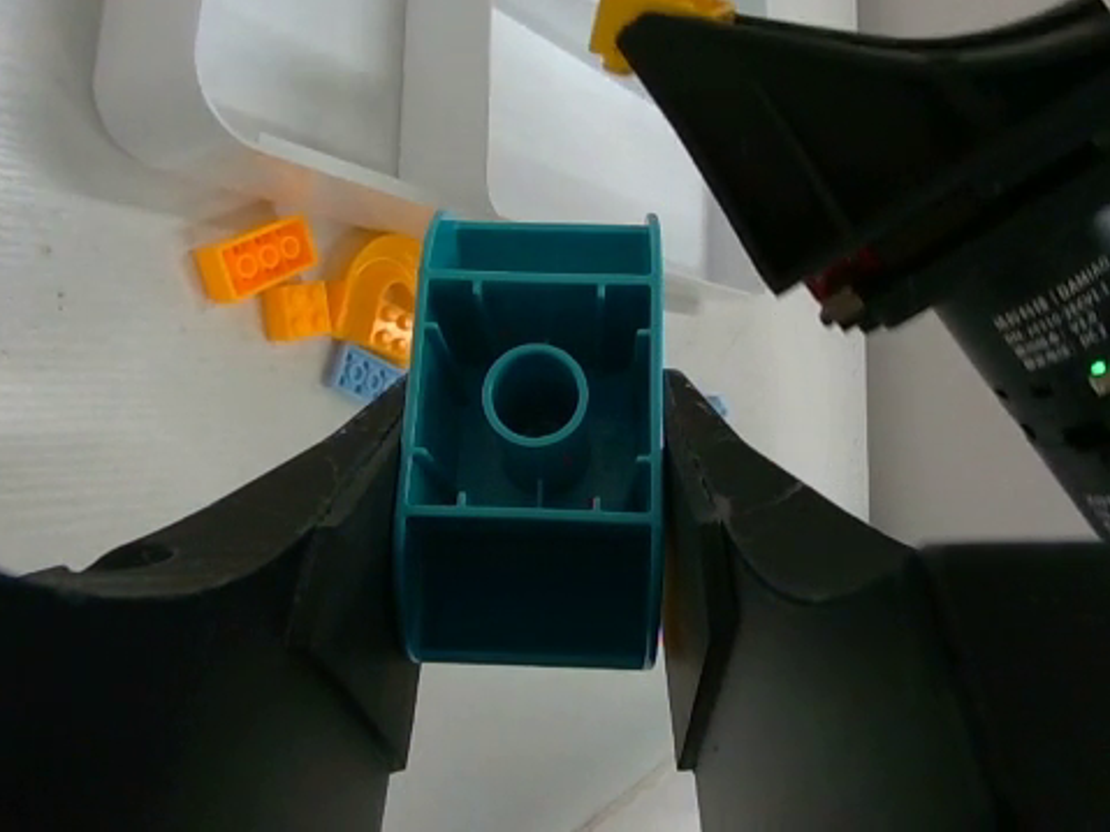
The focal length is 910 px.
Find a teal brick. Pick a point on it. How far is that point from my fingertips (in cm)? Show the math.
Where the fingertips would meet: pixel (560, 387), depth: about 14.9 cm
Teal brick: pixel (529, 511), depth: about 11.1 cm
Ahead = object depth - fingertip depth = 11.1 - 14.9 = -3.8 cm
Right of the fingertips: about -0.2 cm
Down from the fingertips: about 1.1 cm
Total distance = sqrt(ahead^2 + right^2 + down^2) = sqrt((-3.8)^2 + (-0.2)^2 + 1.1^2) = 4.0 cm
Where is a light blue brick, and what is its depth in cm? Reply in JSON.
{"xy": [360, 371], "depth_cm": 28.8}
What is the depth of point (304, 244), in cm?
26.2
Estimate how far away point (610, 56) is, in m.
0.241
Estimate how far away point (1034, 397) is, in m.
0.230
